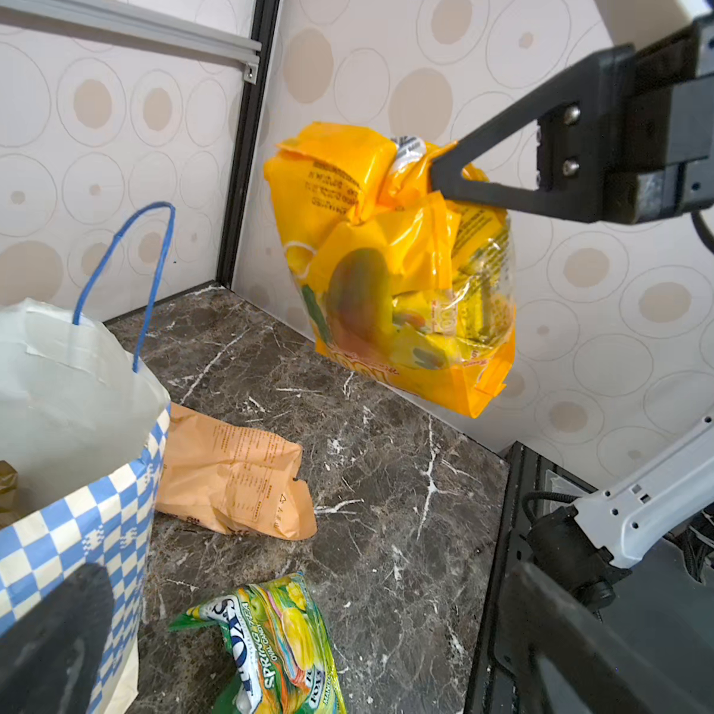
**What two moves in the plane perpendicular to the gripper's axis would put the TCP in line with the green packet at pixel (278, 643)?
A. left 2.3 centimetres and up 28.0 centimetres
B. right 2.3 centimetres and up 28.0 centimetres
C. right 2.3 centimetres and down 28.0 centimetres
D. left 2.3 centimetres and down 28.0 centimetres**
D

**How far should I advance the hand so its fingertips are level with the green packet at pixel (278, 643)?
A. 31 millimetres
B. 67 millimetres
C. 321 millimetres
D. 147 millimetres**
D

